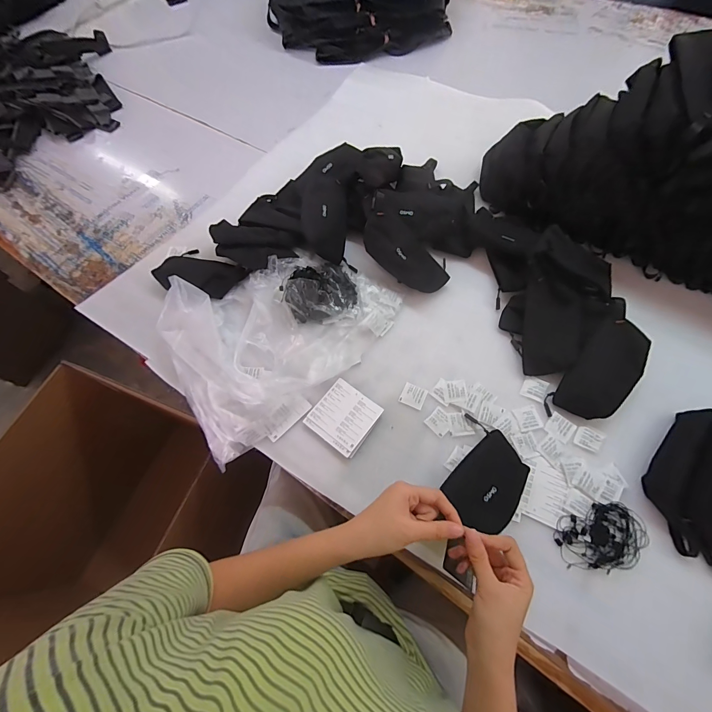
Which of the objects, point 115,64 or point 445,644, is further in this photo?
point 115,64

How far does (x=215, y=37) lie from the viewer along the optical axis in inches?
49.15

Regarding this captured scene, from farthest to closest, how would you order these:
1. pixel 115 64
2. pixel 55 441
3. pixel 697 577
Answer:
pixel 115 64, pixel 55 441, pixel 697 577

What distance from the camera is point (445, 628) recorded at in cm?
52.3

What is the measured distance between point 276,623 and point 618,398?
0.602 meters

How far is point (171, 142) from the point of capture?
3.266ft

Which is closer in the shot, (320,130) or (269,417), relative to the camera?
(269,417)

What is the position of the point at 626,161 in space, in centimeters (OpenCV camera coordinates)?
(45.9, -32.9, 57.9)

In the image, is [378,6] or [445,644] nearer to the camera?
[445,644]

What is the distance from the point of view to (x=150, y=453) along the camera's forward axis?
1.173 m

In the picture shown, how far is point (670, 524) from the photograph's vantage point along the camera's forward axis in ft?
1.640

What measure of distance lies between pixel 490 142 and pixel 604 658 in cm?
101.4

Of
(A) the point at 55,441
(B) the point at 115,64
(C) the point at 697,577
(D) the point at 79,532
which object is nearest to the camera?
(C) the point at 697,577

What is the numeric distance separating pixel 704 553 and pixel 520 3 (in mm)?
1718

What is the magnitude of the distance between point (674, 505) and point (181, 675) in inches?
25.11

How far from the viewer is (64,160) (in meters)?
1.009

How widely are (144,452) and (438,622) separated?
1.053 m

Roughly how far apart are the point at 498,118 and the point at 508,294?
1.782 ft

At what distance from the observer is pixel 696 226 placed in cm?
59.7

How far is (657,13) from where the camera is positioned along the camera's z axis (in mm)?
1137

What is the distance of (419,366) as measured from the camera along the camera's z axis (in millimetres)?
643

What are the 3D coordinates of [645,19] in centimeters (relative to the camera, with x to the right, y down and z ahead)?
(94.4, -109.8, 111.6)

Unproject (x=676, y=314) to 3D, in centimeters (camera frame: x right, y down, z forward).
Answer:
(63.5, -8.1, 67.6)
